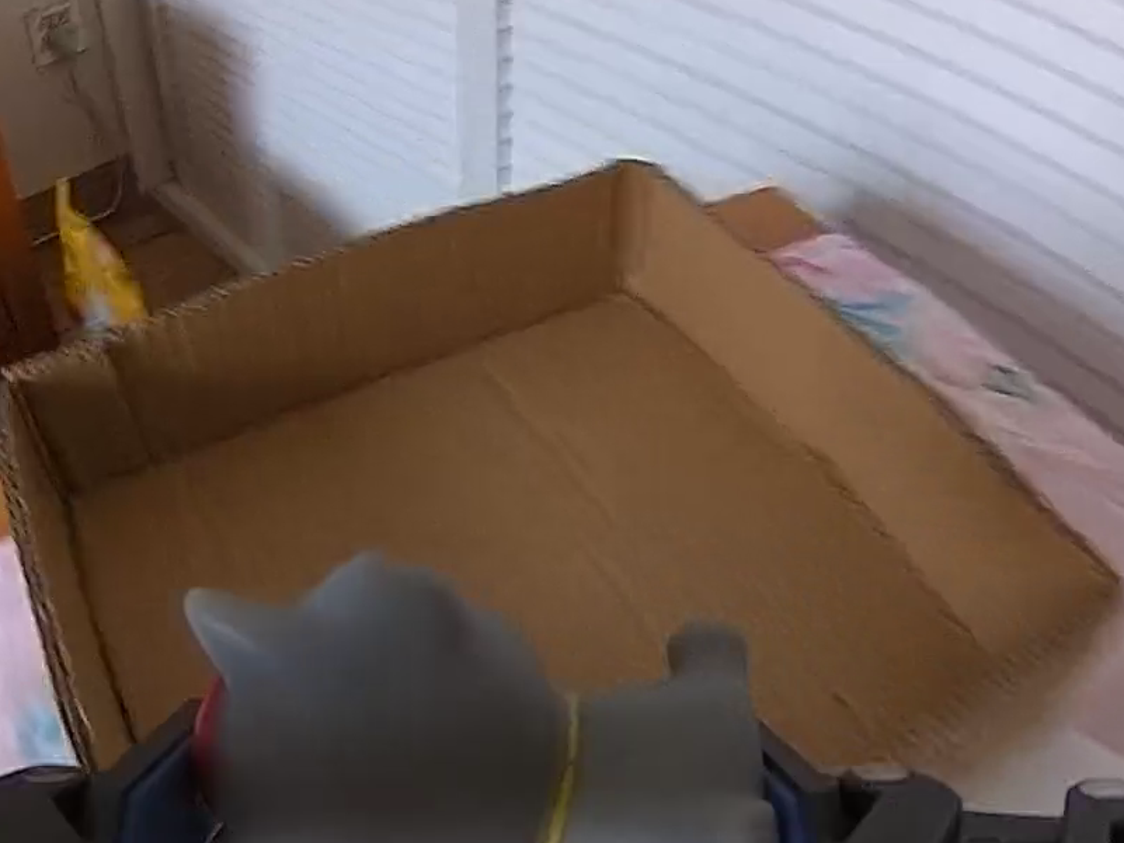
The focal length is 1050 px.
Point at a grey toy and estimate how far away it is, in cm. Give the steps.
Location: (397, 774)
Opposite edges: (207, 724), (773, 822)
Span in pixels = sqrt((773 - 207)^2 + (822 - 724)^2) = 574 px
Physical span ≈ 6.4 cm
Distance from the camera = focal length * physical span / span in pixels = 1050 * 6.4 / 574 = 11.7 cm
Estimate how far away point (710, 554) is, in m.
0.33
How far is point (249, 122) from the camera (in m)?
1.26
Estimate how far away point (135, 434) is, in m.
0.35
